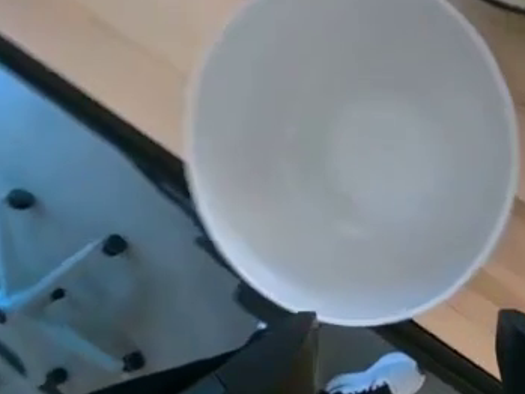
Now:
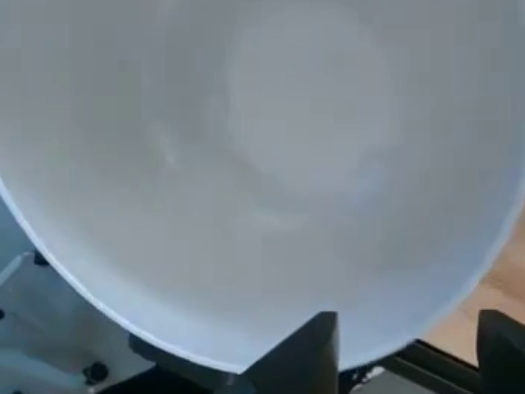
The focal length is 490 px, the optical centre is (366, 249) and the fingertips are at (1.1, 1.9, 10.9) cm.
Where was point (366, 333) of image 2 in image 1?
[372, 309]
